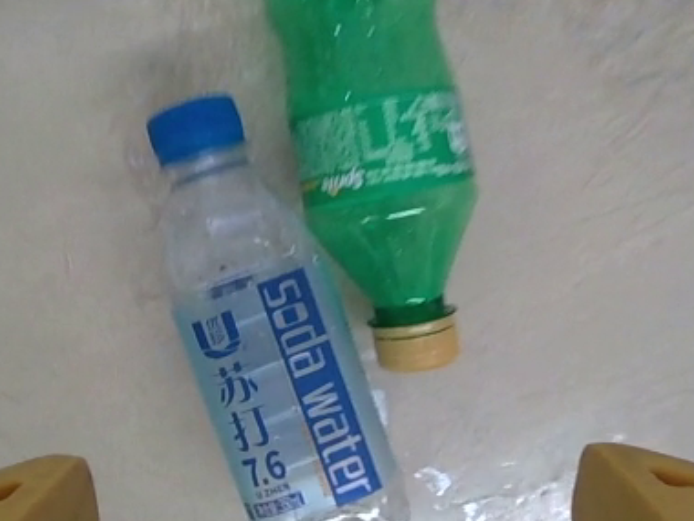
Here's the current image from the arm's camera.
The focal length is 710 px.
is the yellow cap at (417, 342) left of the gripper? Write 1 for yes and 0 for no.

0

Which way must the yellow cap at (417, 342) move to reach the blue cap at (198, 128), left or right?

left

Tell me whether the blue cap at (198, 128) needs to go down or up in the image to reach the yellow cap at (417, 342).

down

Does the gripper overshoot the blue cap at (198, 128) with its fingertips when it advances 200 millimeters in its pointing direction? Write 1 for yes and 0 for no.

1

